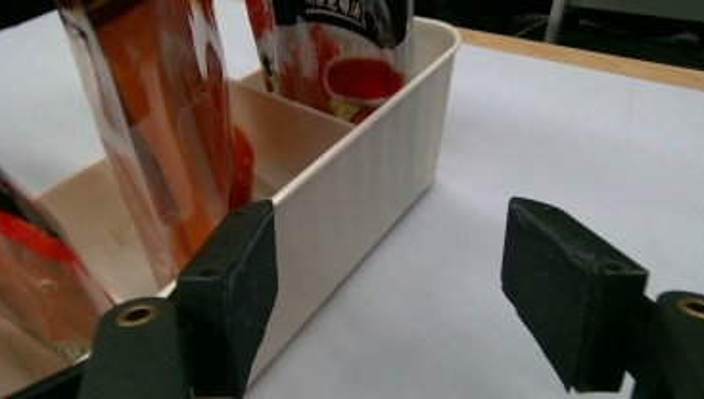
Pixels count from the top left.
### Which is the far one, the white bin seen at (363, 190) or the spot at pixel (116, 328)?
the white bin seen at (363, 190)

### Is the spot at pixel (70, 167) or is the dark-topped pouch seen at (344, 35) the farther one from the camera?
the spot at pixel (70, 167)

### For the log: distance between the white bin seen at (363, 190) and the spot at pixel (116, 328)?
13 cm

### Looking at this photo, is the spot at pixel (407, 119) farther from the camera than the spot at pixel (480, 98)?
no

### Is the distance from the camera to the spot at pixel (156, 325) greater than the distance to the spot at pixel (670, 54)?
no

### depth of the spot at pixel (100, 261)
23 cm

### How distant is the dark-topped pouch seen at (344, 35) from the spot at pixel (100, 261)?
18 cm

